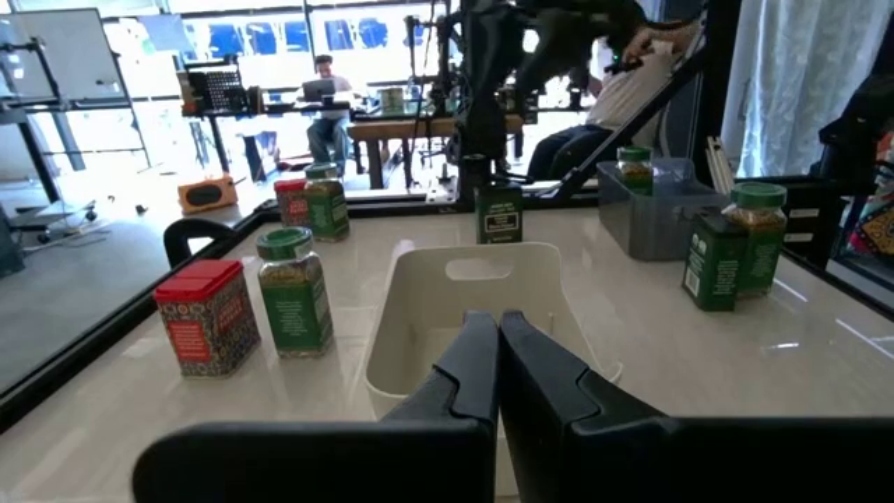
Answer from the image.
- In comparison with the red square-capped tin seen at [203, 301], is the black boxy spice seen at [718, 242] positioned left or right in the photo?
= right
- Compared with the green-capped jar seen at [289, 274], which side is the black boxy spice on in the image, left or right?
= right
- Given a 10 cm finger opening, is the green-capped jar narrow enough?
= yes
